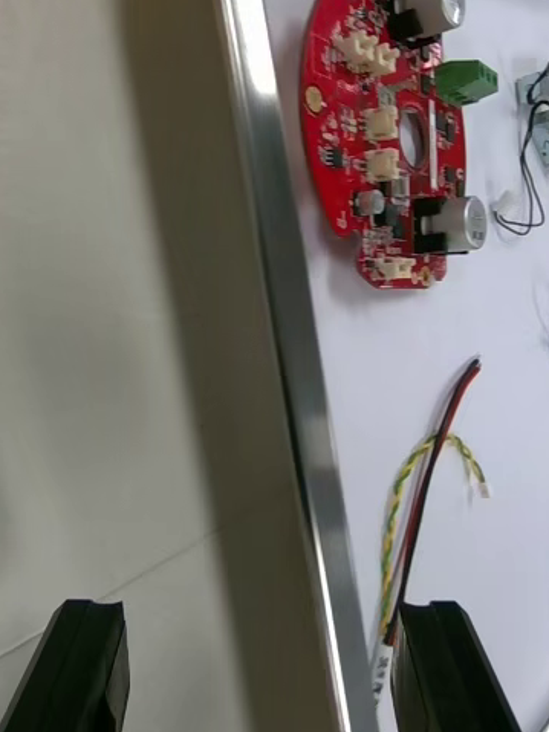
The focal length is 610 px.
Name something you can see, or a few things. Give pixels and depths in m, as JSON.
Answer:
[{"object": "metal tray", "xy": [254, 145], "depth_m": 0.115}, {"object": "circuit board", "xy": [384, 129], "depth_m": 0.155}]

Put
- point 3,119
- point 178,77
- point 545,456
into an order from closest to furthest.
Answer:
1. point 3,119
2. point 178,77
3. point 545,456

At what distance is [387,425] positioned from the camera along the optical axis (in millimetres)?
191

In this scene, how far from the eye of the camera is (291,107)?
153 mm

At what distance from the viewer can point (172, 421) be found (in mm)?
140

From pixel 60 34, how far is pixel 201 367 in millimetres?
78

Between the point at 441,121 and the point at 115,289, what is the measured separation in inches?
4.86

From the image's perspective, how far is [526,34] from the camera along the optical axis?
236mm

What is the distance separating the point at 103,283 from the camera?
0.13 metres

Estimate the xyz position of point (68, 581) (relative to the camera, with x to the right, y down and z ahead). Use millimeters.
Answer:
(-43, 44, 126)

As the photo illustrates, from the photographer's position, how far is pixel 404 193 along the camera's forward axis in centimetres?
17.5

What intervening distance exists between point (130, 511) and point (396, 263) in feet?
0.30

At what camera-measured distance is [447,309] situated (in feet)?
0.68

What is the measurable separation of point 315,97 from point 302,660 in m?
0.15

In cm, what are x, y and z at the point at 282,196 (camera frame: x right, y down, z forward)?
(0.2, -3.5, 12.1)

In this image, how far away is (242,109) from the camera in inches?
4.46

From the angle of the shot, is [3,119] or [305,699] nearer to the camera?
[3,119]

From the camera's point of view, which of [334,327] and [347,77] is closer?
[347,77]
